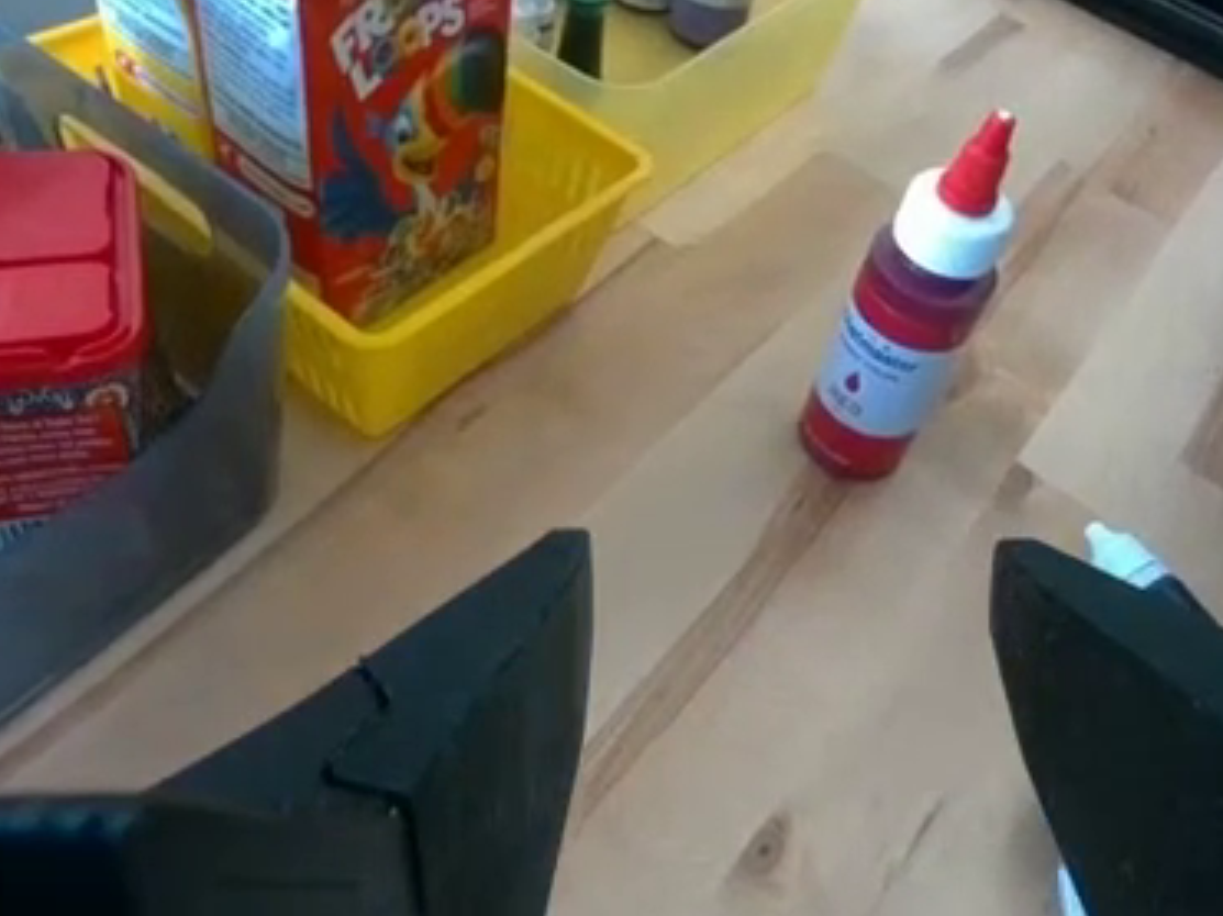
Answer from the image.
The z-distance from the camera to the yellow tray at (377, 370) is 261 mm.
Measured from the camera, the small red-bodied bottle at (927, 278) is 266 mm away.
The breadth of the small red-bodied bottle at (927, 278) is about 32 mm.
